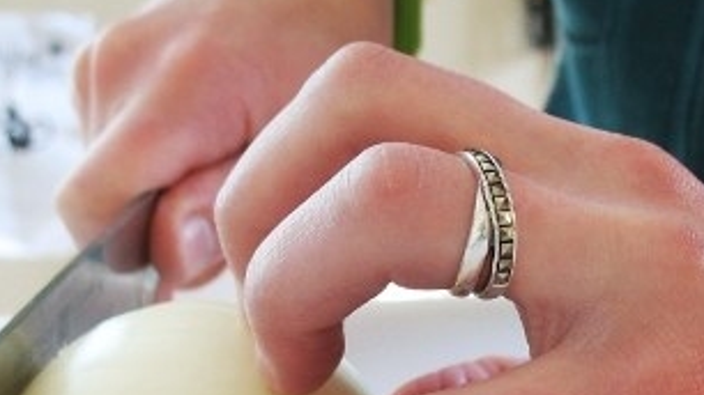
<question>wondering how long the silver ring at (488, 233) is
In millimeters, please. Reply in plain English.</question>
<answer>The longest side of the silver ring at (488, 233) is approximately 21 mm.</answer>
